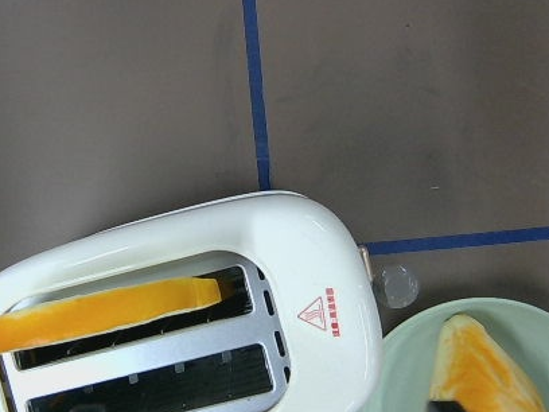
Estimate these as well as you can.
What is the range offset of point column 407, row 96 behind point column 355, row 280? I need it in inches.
6.1

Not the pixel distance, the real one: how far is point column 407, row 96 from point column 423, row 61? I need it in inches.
1.1

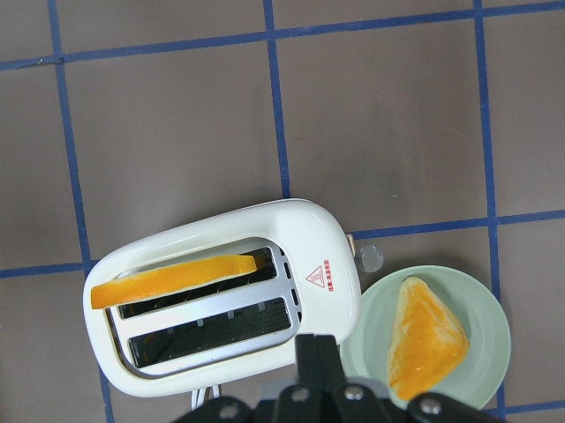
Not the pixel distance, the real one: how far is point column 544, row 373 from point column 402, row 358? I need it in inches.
7.8

